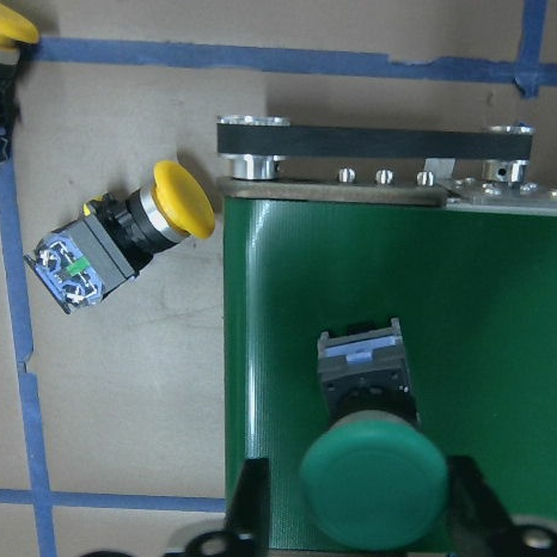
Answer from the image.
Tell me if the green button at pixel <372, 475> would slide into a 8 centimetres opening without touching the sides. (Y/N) Y.
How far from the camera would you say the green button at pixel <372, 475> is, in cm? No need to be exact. It's about 14 centimetres away.
